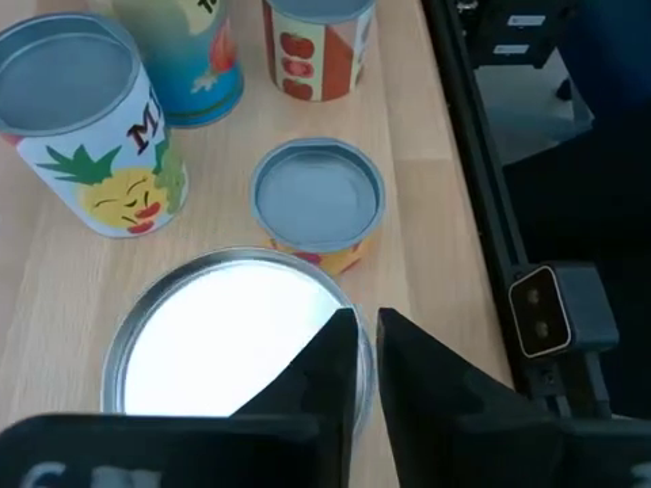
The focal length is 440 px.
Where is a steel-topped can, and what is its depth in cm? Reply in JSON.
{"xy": [316, 191], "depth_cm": 21.7}
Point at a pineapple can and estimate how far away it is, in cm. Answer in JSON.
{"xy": [61, 94], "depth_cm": 17.2}
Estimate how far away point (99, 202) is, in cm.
19.7
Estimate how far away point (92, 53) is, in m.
0.180
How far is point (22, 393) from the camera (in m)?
0.197
